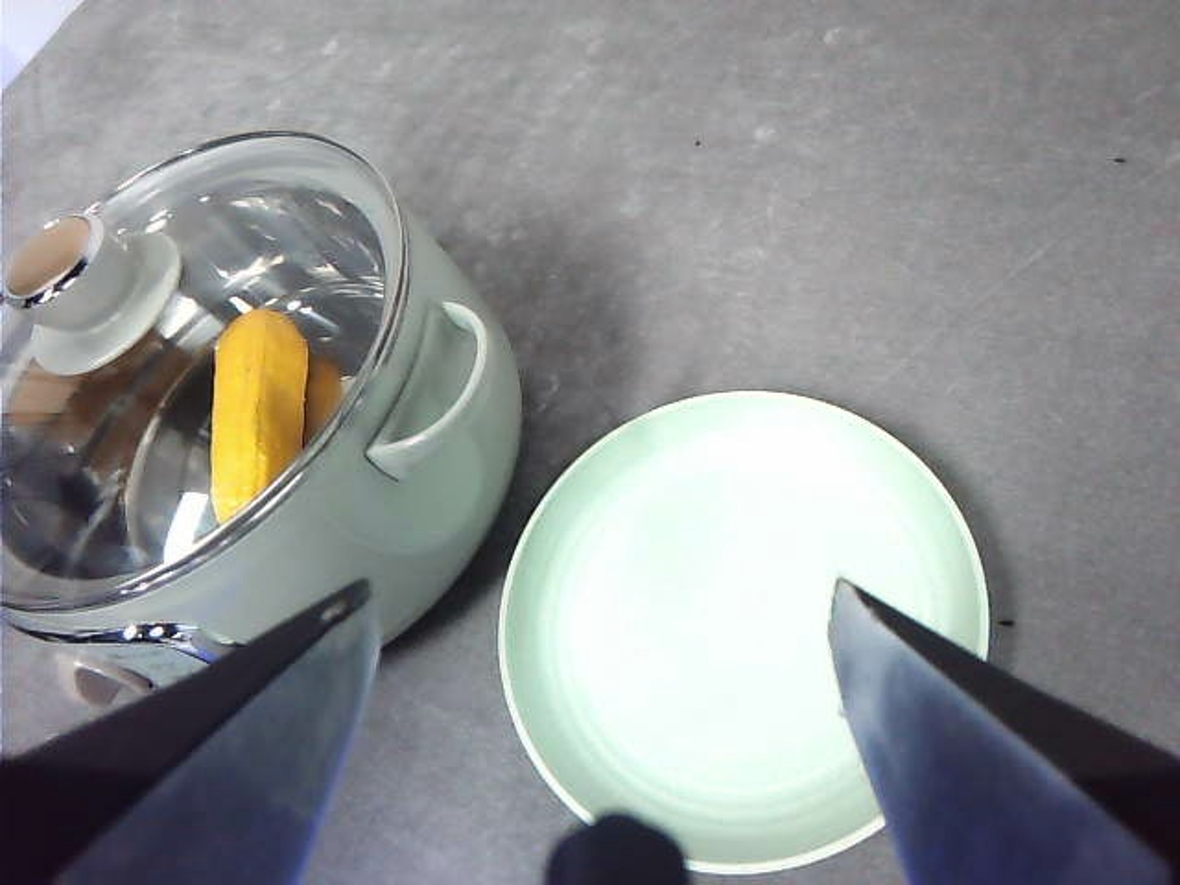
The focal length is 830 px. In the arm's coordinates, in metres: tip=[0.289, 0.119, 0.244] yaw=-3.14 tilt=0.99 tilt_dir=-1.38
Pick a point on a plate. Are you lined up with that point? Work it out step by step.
Plate: pixel (683, 557)
Spot straight below the gripper: (759, 833)
Offset right in the picture ≈ -0.024 m
Offset up in the picture ≈ 0.117 m
Picture right, in the arm's axes = (cos(yaw), sin(yaw)) = (cos(-3.14), sin(-3.14)) = (-1.000, -0.002)
Picture up, in the arm's axes = (-sin(yaw), cos(yaw)) = (0.002, -1.000)
Move = offset right * picture right + offset up * picture up = -0.024 * (-1.000, -0.002) + 0.117 * (0.002, -1.000) = (0.024, -0.117) m
New position = tip + move = (0.289, 0.119) + (0.024, -0.117) = (0.313, 0.002) m
Length of the move = sqrt(0.024^2 + (-0.117)^2) = 0.119 m
Lined up (within 0.02 m)? 0.119 >= 0.02, so no
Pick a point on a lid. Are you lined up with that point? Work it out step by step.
Lid: pixel (124, 294)
Spot straight below the gripper: (759, 833)
Offset right in the picture ≈ -0.212 m
Offset up in the picture ≈ 0.174 m
Picture right, in the arm's axes = (cos(yaw), sin(yaw)) = (cos(-3.14), sin(-3.14)) = (-1.000, -0.002)
Picture up, in the arm's axes = (-sin(yaw), cos(yaw)) = (0.002, -1.000)
Move = offset right * picture right + offset up * picture up = -0.212 * (-1.000, -0.002) + 0.174 * (0.002, -1.000) = (0.212, -0.174) m
New position = tip + move = (0.289, 0.119) + (0.212, -0.174) = (0.501, -0.055) m
Length of the move = sqrt(0.212^2 + (-0.174)^2) = 0.274 m
Lined up (within 0.02 m)? 0.274 >= 0.02, so no
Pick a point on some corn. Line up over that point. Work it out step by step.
Corn: pixel (260, 369)
Spot straight below the gripper: (759, 833)
Offset right in the picture ≈ -0.214 m
Offset up in the picture ≈ 0.202 m
Picture right, in the arm's axes = (cos(yaw), sin(yaw)) = (cos(-3.14), sin(-3.14)) = (-1.000, -0.002)
Picture up, in the arm's axes = (-sin(yaw), cos(yaw)) = (0.002, -1.000)
Move = offset right * picture right + offset up * picture up = -0.214 * (-1.000, -0.002) + 0.202 * (0.002, -1.000) = (0.214, -0.202) m
New position = tip + move = (0.289, 0.119) + (0.214, -0.202) = (0.503, -0.083) m
Length of the move = sqrt(0.214^2 + (-0.202)^2) = 0.294 m
Lined up already (within 0.02 m)? 0.294 >= 0.02, so no
